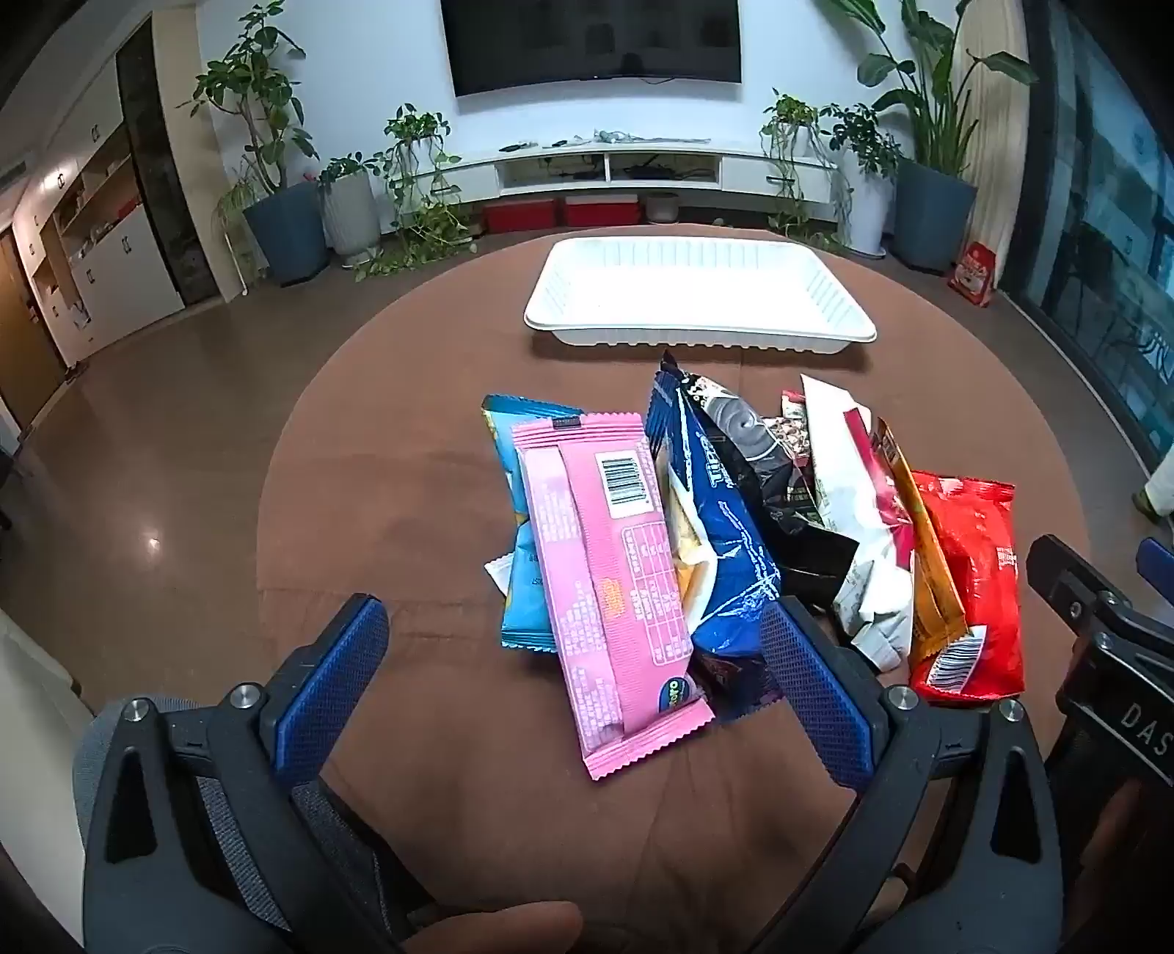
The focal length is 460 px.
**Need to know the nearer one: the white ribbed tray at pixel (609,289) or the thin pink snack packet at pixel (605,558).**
The thin pink snack packet.

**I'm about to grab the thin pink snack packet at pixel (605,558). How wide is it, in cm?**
4.4 cm.

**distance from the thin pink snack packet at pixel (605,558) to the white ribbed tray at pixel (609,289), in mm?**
327 mm.

